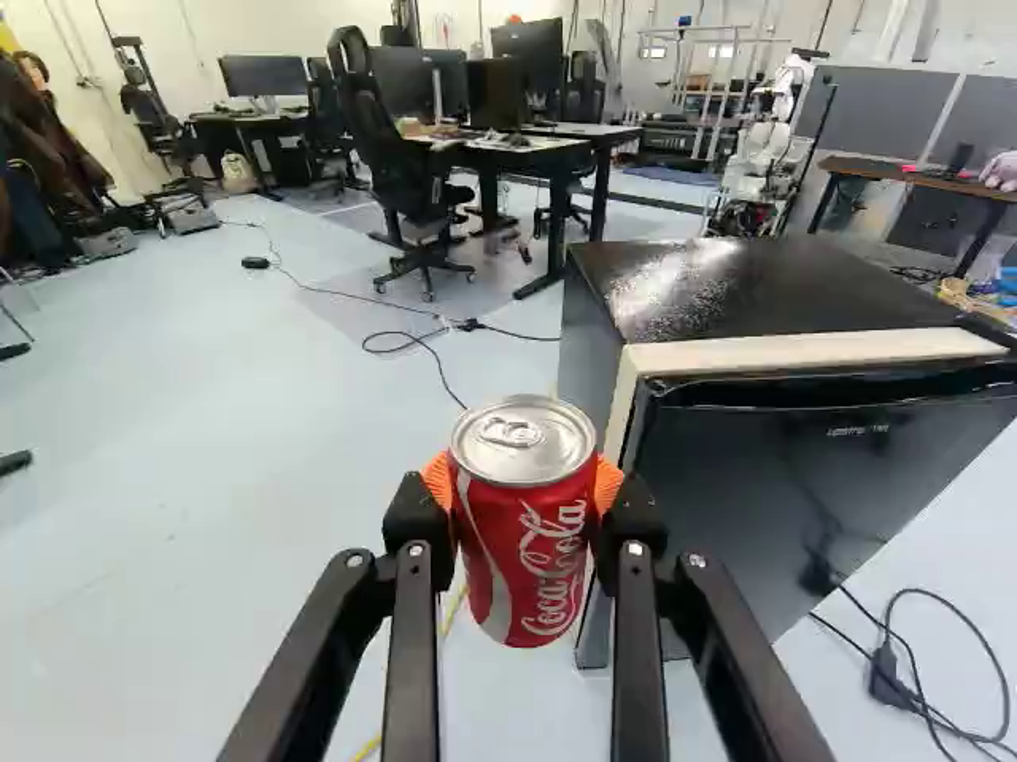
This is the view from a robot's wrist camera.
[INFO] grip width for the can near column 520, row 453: 1.9 inches
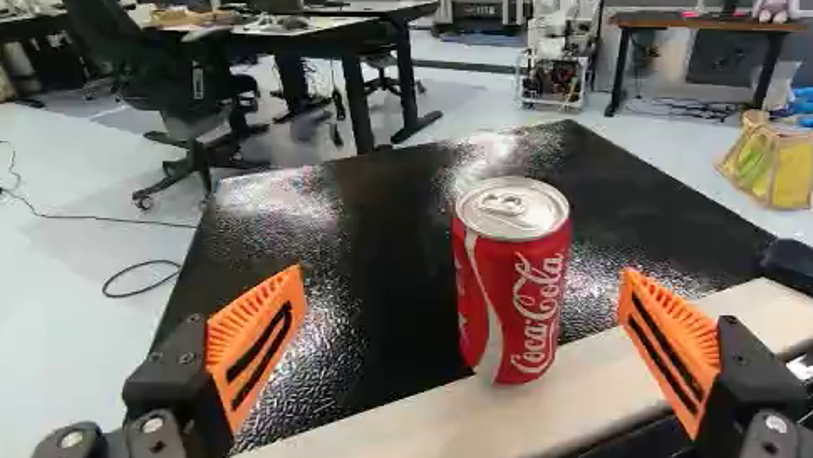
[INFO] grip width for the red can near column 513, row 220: 2.0 inches
